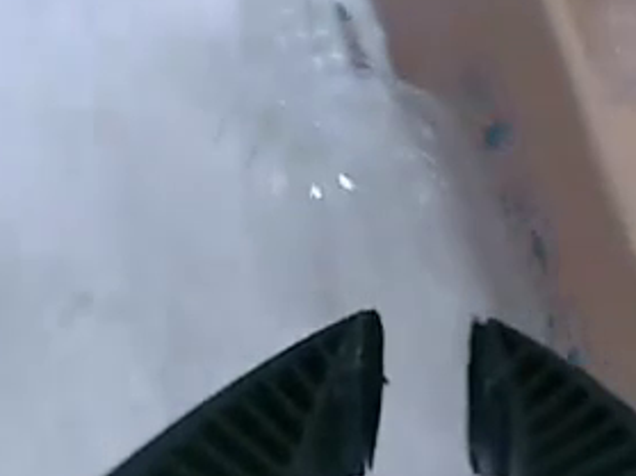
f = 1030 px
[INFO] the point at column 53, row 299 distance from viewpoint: 19cm
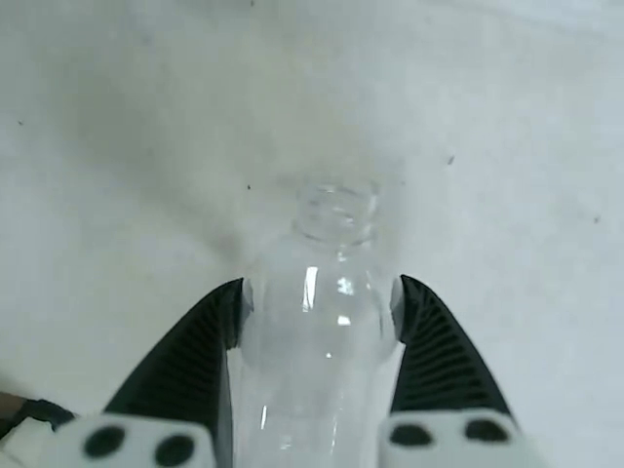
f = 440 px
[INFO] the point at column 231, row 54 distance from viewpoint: 12cm
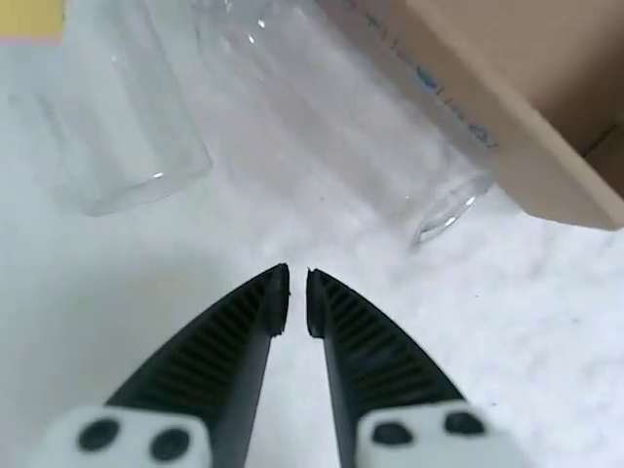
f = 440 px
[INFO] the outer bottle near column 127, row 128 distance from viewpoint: 17cm
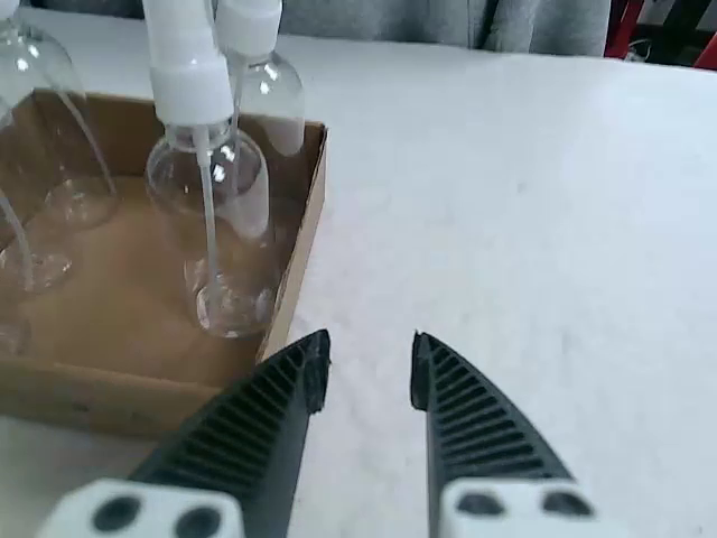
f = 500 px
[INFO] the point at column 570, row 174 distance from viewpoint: 34cm
